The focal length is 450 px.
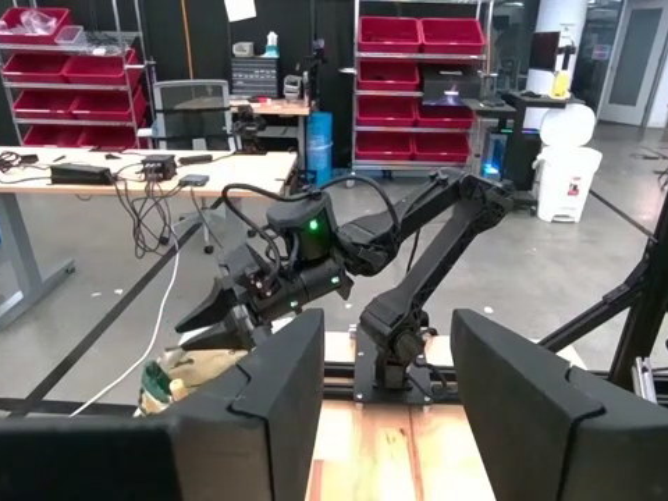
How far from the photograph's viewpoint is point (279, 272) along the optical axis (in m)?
0.537

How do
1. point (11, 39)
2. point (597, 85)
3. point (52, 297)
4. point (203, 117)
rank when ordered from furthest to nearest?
point (597, 85)
point (11, 39)
point (203, 117)
point (52, 297)

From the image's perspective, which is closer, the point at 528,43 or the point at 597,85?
the point at 528,43

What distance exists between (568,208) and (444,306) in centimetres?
175.6

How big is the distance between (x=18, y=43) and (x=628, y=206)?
17.968 ft

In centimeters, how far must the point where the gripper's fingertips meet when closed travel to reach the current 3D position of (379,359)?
64.3

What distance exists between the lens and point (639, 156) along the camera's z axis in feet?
16.652

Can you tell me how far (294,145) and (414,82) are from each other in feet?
3.893

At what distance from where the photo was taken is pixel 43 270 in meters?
2.856

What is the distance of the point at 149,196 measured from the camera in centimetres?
194.6

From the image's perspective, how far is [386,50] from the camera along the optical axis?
12.446ft

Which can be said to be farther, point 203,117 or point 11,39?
point 11,39

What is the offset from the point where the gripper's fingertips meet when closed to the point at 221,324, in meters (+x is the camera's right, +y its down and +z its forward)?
(-0.146, 0.068, 0.427)

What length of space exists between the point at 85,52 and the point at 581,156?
416.5cm

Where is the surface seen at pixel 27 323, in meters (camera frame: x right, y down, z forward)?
(-1.599, 0.382, 2.385)

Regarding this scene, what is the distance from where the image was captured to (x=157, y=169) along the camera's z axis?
79.81 inches

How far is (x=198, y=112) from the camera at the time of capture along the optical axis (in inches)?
115.12

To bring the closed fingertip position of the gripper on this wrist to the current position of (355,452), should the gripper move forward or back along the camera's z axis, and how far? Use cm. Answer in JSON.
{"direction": "forward", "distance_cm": 52.5}

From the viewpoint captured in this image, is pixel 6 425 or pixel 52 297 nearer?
pixel 6 425

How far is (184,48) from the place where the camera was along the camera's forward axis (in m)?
4.085

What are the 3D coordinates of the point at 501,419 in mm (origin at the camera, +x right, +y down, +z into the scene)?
(29, 29, 77)

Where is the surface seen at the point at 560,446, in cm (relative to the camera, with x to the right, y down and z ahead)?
(3.1, 2.7, 5.9)

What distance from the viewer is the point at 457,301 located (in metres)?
2.598

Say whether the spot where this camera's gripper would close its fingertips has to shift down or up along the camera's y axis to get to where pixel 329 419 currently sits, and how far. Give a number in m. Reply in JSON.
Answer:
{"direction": "down", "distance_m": 0.241}

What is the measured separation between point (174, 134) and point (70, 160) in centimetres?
85.8

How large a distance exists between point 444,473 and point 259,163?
6.401 feet

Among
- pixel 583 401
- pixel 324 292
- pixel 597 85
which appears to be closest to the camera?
pixel 583 401
